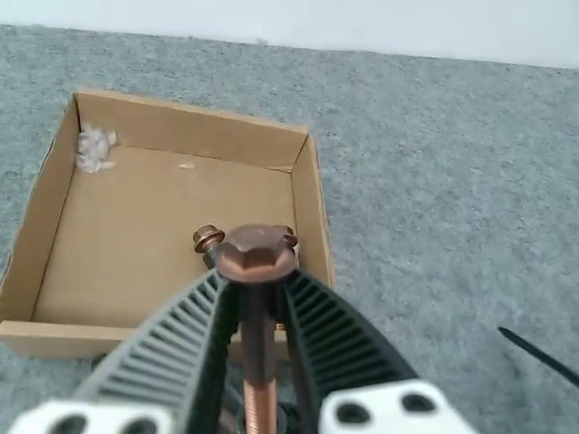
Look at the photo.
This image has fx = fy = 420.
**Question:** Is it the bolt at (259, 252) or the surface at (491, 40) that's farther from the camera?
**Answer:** The surface at (491, 40).

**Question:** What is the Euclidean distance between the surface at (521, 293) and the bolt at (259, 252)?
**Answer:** 27.6 cm.

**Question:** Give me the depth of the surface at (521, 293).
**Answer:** 31.5 cm.

